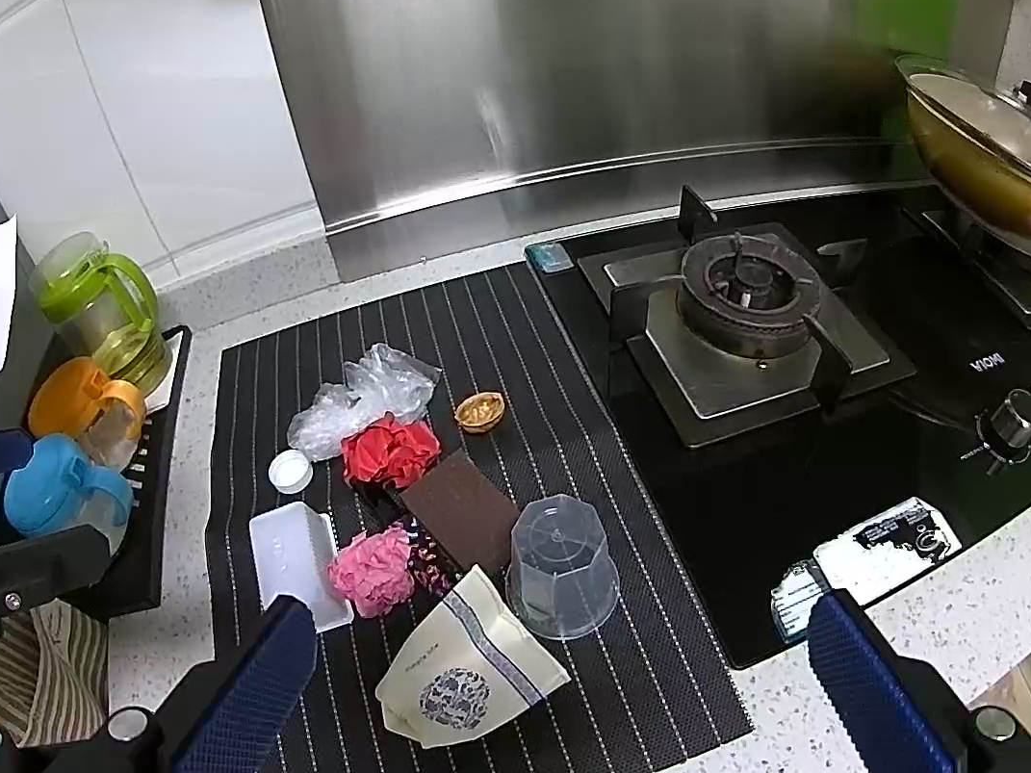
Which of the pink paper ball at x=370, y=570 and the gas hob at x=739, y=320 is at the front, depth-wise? The pink paper ball
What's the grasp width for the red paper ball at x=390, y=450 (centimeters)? About 4.6 cm
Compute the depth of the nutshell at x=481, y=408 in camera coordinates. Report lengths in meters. About 0.423 m
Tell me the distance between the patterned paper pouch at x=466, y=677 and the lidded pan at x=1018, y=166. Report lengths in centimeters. About 58.5 cm
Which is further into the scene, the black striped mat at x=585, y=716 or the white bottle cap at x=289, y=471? The white bottle cap
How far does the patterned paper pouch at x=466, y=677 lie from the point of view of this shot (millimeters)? About 305 mm
